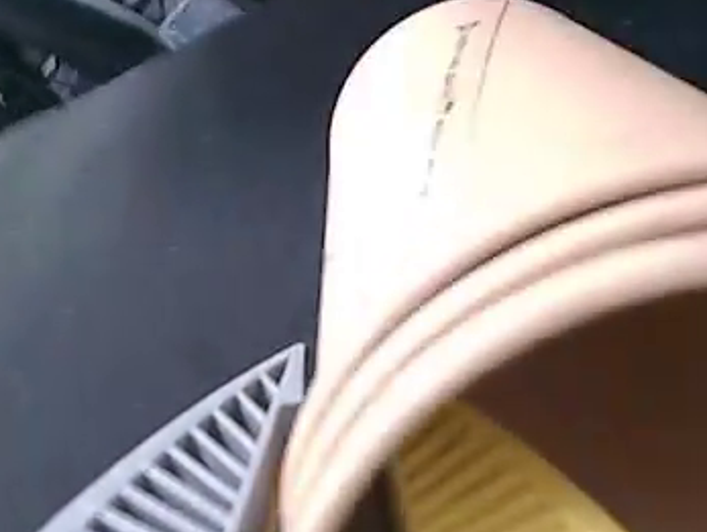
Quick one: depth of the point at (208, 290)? Roughly 0.262 m
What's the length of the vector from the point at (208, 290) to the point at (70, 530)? Roughly 0.169 m
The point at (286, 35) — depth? Roughly 0.327 m
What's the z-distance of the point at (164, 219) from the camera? Roughly 0.304 m
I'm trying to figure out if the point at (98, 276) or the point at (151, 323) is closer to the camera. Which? The point at (151, 323)
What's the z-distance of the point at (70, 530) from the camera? Roughly 0.094 m
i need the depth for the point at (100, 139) Roughly 0.383 m
